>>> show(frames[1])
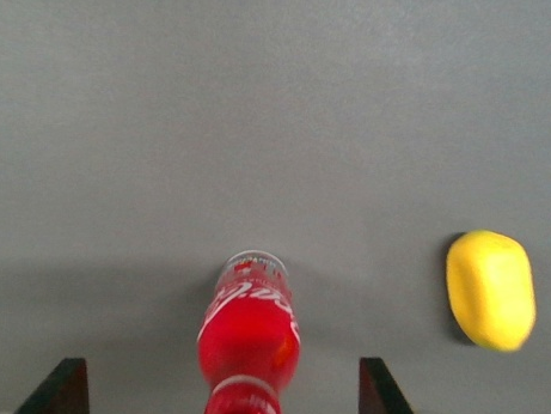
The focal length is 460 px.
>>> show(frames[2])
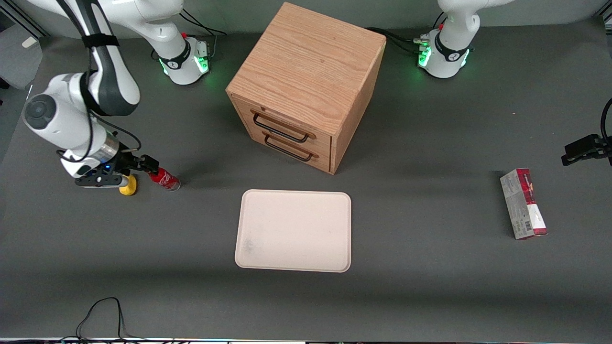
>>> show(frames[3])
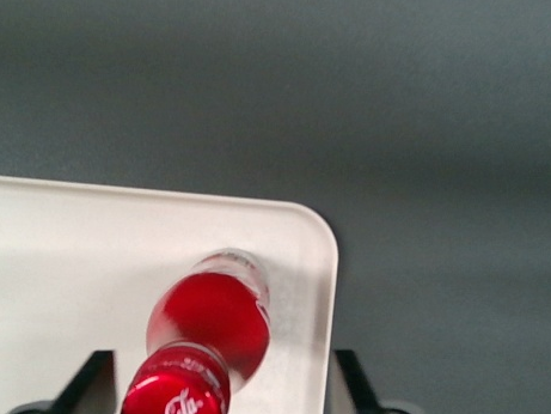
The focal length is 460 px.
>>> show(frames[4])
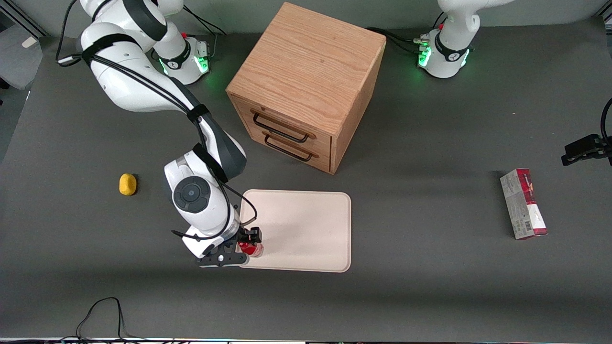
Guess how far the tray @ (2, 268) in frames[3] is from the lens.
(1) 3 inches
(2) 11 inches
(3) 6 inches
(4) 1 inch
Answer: (2)
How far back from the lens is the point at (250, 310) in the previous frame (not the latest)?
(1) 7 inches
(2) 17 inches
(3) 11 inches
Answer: (1)
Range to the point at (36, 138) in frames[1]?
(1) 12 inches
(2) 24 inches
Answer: (1)
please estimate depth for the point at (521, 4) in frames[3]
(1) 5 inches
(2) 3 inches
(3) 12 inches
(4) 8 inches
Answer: (3)
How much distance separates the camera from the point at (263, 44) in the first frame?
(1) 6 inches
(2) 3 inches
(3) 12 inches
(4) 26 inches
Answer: (3)
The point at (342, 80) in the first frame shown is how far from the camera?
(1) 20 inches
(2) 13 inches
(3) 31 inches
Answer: (2)
